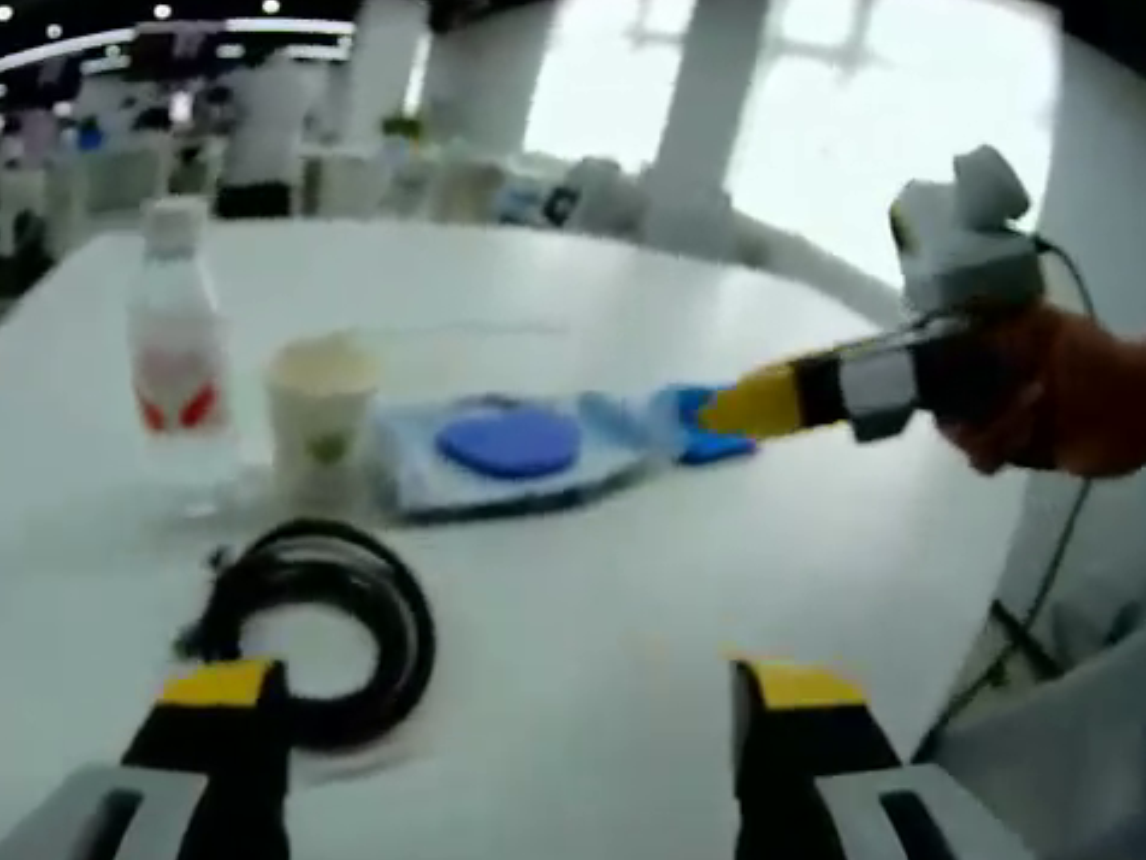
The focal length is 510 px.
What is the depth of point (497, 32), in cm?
388.9
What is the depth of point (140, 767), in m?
0.059
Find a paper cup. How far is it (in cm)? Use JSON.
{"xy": [323, 381], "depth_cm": 26.2}
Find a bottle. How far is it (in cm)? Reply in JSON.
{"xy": [179, 333], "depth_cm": 20.0}
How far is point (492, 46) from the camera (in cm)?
399.9
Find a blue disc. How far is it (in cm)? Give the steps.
Location: (526, 442)
Edge pixels: (436, 442), (579, 442)
Size in pixels = 579 - 436 = 143 px
Physical size ≈ 10.5 cm
Distance = focal length · physical size / size in pixels = 510 · 10.5 / 143 = 37.4 cm
